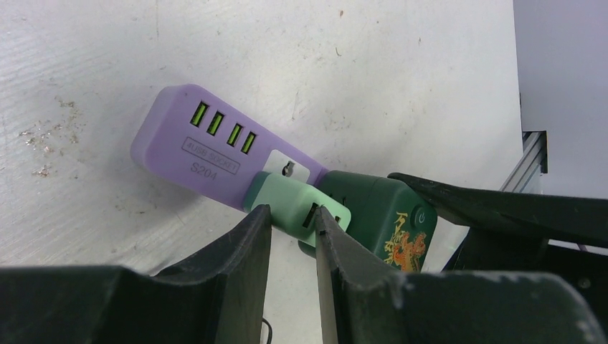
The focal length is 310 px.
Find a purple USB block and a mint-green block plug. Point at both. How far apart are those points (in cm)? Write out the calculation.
Purple USB block: at (201, 145), depth ≈ 15.6 cm
Mint-green block plug: at (294, 198), depth ≈ 14.8 cm
Gap in the image plane ≈ 5.4 cm
Depth gap = 15.6 − 14.8 = 0.8 cm
Total distance = √(gap in the image plane² + depth gap²) = √(5.4² + 0.8²) = 5.5 cm
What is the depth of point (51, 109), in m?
0.14
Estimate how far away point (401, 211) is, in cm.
16.4
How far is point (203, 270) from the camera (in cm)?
7.2
